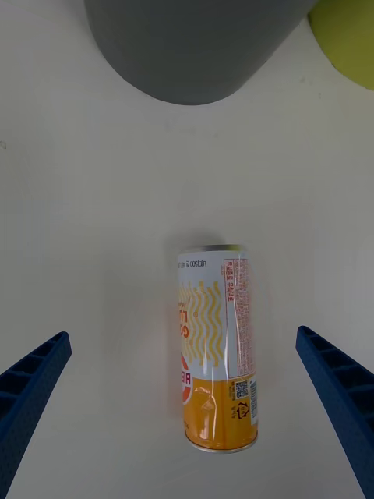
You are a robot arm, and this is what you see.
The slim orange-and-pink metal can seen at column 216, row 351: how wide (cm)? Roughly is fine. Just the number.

5

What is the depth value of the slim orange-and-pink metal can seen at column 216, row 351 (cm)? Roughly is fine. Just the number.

20

